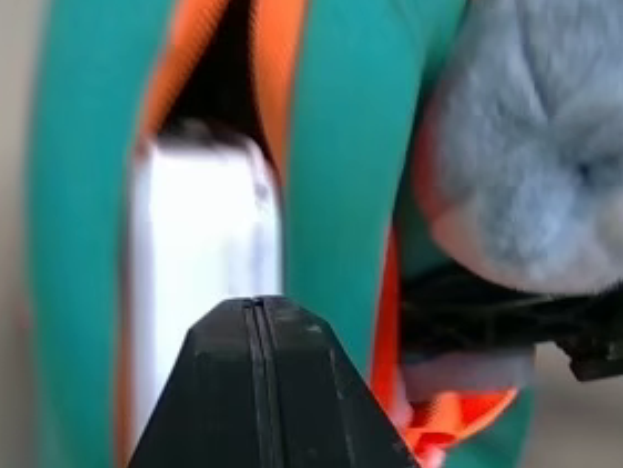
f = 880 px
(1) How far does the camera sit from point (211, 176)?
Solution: Around 0.162 m.
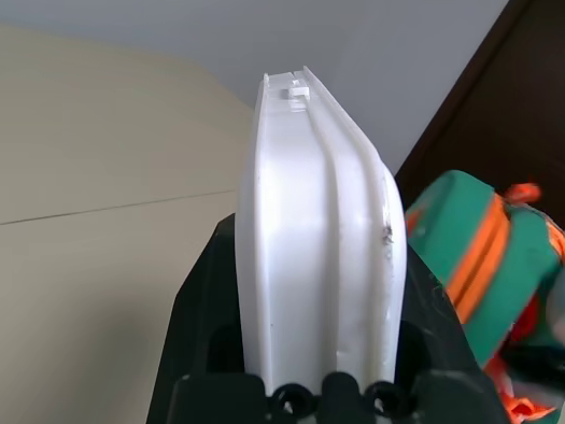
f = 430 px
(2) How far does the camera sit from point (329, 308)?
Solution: Around 0.073 m.
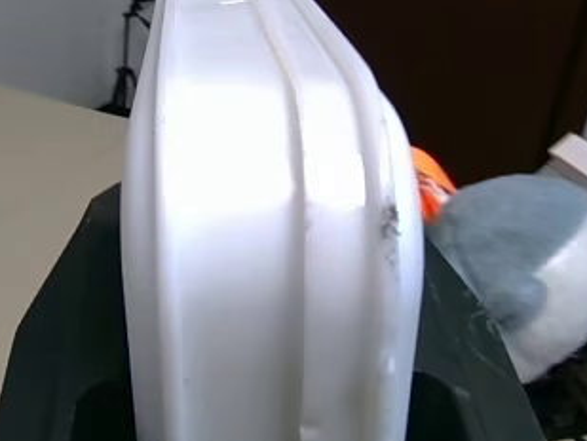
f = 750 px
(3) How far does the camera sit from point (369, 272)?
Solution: Around 0.072 m.
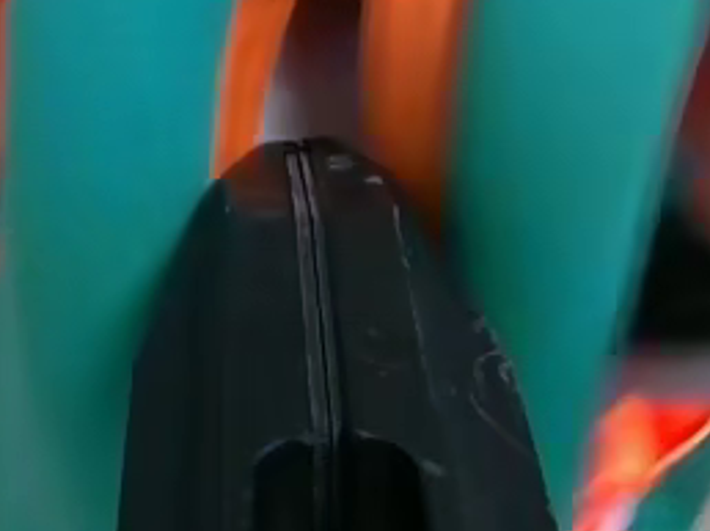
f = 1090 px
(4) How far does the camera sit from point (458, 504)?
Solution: Around 0.074 m.
